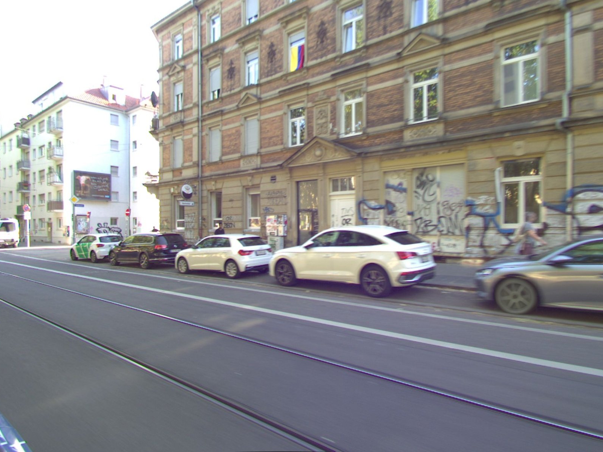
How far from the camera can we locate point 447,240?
14397 millimetres

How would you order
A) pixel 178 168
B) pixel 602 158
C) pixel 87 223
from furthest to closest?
1. pixel 87 223
2. pixel 178 168
3. pixel 602 158

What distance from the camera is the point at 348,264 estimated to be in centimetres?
921

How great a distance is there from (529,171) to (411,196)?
16.8 feet

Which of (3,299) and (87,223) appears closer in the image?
(3,299)

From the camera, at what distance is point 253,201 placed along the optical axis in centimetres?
2150

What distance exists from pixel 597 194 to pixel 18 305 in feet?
49.5

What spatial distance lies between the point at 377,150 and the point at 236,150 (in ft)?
28.9

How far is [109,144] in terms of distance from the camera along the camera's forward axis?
3948cm

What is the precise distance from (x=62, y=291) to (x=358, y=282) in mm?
7429

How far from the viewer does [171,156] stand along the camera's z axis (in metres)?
25.0

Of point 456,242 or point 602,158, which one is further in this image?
point 456,242

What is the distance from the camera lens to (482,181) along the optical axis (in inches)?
525

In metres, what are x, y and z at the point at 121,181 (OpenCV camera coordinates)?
(-19.77, -4.77, 40.37)

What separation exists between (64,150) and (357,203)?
34405mm

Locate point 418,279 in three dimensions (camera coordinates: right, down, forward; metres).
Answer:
(2.53, 1.13, 8.30)

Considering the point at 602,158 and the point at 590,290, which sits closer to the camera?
the point at 590,290

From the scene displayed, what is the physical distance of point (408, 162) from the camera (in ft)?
49.4

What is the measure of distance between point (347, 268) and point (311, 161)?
9.38 metres

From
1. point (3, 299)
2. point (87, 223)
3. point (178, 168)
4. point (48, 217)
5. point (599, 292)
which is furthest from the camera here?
point (48, 217)

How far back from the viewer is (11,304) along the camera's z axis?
299 inches

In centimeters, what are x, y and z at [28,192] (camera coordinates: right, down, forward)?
(-3310, -397, 4406)

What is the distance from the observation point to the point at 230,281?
39.2 ft
